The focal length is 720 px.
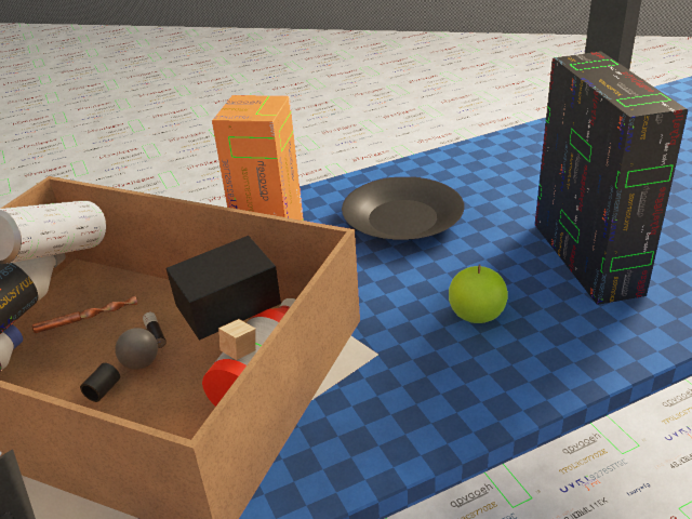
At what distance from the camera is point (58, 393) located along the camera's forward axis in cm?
73.3

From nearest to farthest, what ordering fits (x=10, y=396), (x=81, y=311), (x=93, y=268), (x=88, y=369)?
(x=10, y=396), (x=88, y=369), (x=81, y=311), (x=93, y=268)

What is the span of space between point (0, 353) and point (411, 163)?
0.627 meters

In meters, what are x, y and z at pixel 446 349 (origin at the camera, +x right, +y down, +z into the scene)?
(0.105, 0.094, 0.757)

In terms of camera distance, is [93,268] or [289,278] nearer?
[289,278]

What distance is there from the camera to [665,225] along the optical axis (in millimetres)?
922

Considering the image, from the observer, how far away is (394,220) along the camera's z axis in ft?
3.165

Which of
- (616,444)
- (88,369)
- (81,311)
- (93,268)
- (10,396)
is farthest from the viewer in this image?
(616,444)

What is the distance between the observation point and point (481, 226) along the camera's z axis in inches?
37.25

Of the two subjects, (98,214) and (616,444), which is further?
(616,444)

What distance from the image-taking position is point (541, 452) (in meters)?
1.408

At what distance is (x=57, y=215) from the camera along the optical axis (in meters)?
0.740

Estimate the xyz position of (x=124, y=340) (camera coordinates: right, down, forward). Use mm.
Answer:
(-224, 82, 733)

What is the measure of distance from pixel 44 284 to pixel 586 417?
56.6cm

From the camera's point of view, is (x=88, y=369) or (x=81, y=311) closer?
(x=88, y=369)

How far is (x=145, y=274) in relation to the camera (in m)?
0.896

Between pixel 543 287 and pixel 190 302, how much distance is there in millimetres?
406

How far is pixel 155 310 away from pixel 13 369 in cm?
15.9

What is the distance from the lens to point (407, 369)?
2.416 feet

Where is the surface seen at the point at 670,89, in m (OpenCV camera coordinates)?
(0.571, -0.300, 1.272)

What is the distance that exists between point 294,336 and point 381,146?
196.5cm

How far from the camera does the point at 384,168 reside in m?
1.095

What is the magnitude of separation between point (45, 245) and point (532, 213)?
60.1 centimetres
